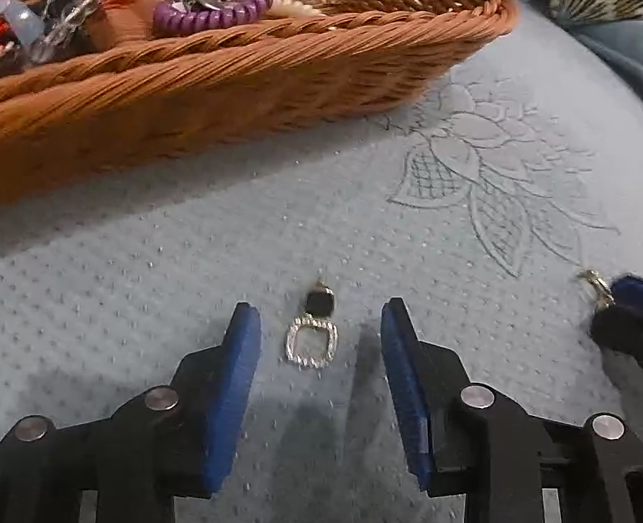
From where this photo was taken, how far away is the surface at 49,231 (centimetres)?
13.2 centimetres
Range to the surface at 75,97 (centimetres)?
8.6 centimetres
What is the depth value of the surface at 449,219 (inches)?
6.4 inches
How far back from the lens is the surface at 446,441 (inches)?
2.9 inches
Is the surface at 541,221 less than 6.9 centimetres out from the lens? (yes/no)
no
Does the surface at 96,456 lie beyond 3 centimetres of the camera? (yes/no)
yes
